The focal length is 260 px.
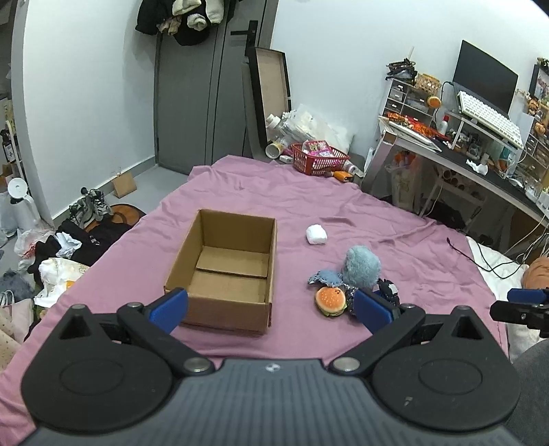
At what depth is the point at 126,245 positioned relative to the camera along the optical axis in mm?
491

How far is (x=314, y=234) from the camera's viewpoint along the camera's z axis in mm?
585

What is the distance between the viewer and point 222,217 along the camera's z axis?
491 millimetres

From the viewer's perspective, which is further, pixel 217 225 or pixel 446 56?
pixel 446 56

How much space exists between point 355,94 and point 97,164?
1468mm

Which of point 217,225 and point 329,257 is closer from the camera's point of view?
point 217,225

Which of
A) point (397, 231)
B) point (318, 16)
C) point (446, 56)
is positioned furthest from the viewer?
point (318, 16)

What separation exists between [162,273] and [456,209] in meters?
1.389

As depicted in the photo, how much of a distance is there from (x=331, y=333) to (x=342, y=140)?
0.956 metres

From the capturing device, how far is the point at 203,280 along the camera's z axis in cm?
47.2

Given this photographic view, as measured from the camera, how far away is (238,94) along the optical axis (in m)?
1.273

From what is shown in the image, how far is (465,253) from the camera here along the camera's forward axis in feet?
2.109

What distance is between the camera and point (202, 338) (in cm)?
37.4

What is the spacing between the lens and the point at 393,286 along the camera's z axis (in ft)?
1.451

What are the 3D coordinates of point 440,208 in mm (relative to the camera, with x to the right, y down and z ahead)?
(852, -103, 1099)

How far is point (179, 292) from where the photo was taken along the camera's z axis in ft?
0.413

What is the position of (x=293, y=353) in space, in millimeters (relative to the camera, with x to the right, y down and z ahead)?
(33, 199, 375)

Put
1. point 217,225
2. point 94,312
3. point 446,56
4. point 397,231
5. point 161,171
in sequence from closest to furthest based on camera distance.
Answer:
point 94,312 → point 217,225 → point 397,231 → point 446,56 → point 161,171

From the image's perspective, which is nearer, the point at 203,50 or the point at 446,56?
the point at 446,56

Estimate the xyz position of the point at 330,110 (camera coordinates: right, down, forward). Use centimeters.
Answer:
(29.0, -59.0, 116.7)

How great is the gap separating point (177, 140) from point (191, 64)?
537 mm

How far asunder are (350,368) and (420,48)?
129.5 cm

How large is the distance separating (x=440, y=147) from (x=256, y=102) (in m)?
0.727
